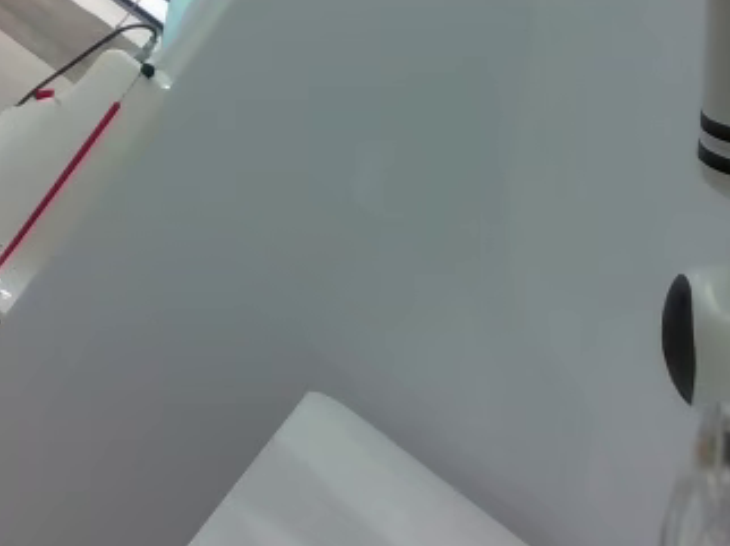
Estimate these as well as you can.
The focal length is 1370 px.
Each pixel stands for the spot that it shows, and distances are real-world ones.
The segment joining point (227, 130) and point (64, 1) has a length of 344.5 centimetres.
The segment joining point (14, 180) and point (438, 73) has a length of 114.4 centimetres.
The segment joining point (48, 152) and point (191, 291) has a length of 105.1 centimetres.
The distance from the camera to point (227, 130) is 75.8 centimetres.
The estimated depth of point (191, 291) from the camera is 77.3 centimetres.
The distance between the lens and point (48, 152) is 176.4 centimetres.
